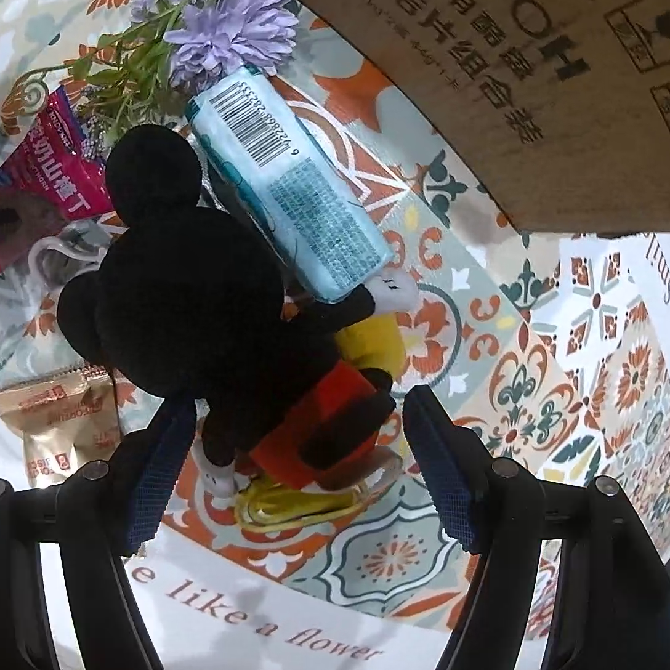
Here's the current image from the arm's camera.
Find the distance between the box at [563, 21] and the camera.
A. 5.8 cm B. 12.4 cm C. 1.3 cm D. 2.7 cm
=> A.
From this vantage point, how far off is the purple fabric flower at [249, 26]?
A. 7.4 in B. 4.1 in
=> B.
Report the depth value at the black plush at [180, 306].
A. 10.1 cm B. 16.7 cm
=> A.
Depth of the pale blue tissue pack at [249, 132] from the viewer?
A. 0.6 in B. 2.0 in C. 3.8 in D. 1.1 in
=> C.
